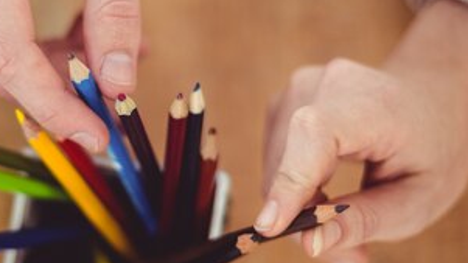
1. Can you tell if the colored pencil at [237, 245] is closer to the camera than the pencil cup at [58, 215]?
yep
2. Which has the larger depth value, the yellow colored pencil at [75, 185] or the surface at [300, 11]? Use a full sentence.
Of the yellow colored pencil at [75, 185] and the surface at [300, 11], the one farther from the camera is the surface at [300, 11].
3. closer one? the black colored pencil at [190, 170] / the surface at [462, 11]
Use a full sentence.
Of the surface at [462, 11] and the black colored pencil at [190, 170], the one nearer the lens is the black colored pencil at [190, 170].
